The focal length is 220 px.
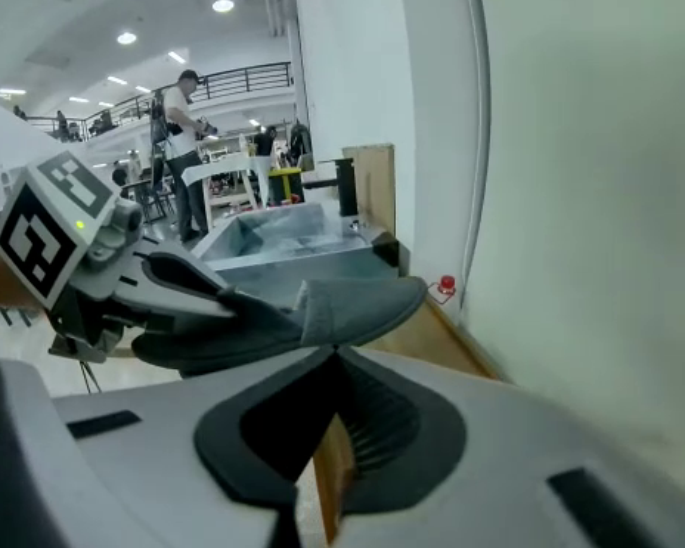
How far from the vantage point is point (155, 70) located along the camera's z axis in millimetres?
3499

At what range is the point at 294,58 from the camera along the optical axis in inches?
157.43

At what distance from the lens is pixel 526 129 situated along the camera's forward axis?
0.909 ft

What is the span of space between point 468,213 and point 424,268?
0.167 meters

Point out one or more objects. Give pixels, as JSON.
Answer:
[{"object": "slipper", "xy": [303, 307]}]

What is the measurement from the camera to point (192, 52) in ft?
11.823

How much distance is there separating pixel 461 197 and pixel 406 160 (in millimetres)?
150

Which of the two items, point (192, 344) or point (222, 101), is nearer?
point (192, 344)

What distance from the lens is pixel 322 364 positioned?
0.098 metres

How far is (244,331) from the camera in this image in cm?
18.2

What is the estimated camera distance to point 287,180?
2532 mm

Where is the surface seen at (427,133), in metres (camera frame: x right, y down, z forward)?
(0.171, -0.269, 0.363)

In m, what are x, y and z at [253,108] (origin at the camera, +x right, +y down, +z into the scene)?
(-2.772, -4.984, 5.292)

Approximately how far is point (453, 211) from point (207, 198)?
1.929 metres

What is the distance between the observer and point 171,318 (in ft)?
0.461

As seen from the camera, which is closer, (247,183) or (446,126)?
(446,126)

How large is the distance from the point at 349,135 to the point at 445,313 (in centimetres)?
79.5
